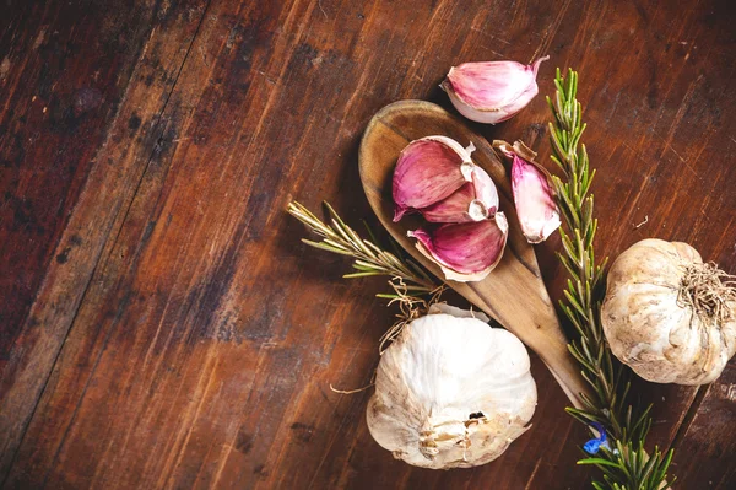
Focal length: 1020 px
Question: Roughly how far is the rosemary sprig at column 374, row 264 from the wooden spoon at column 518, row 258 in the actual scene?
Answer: 4.9 cm.

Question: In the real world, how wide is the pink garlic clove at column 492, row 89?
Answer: 2.0 cm.

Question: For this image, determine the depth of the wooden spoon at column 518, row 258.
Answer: 34.9 cm.

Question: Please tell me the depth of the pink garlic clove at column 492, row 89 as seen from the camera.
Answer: 33.9 cm.

